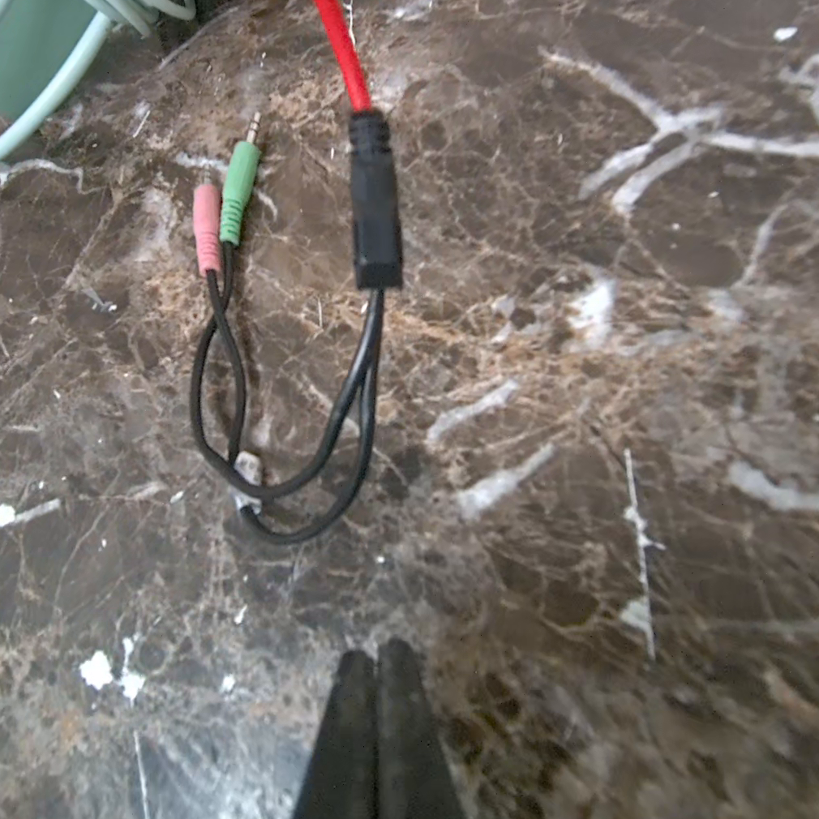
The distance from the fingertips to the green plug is 150 millimeters.
